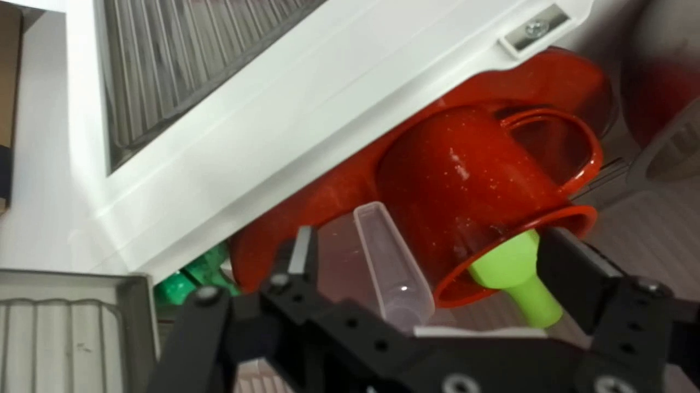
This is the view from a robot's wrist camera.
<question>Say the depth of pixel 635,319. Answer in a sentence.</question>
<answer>Measured from the camera, pixel 635,319 is 94 millimeters away.</answer>
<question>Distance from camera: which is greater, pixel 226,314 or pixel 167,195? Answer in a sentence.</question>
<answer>As for pixel 226,314 and pixel 167,195, the farther away is pixel 167,195.</answer>
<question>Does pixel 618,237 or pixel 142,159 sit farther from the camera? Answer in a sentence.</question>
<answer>Of pixel 618,237 and pixel 142,159, the one farther from the camera is pixel 618,237.</answer>
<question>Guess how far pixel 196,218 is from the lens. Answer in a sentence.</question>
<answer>Pixel 196,218 is at a depth of 171 millimeters.</answer>
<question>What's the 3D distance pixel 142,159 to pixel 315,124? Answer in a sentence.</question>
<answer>Pixel 142,159 and pixel 315,124 sit about 102 millimeters from each other.</answer>
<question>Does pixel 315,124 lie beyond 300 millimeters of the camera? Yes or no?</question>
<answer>No.</answer>
